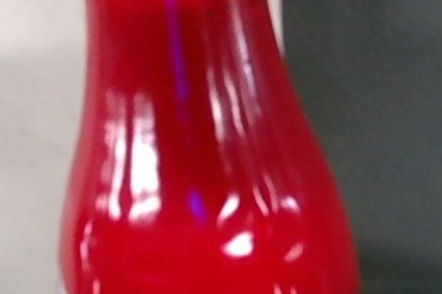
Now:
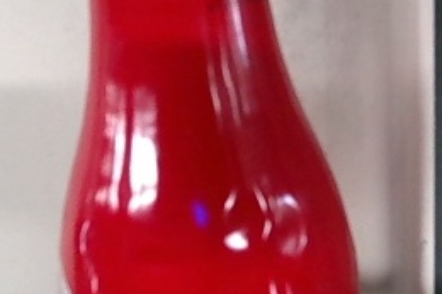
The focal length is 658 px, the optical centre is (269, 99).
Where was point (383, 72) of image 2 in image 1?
out of view
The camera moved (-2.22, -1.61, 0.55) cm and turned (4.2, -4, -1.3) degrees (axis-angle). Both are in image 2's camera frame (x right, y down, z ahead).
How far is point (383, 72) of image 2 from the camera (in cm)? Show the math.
Same point in image 1: out of view, so can't triangulate
Depth ≈ 16.0 cm
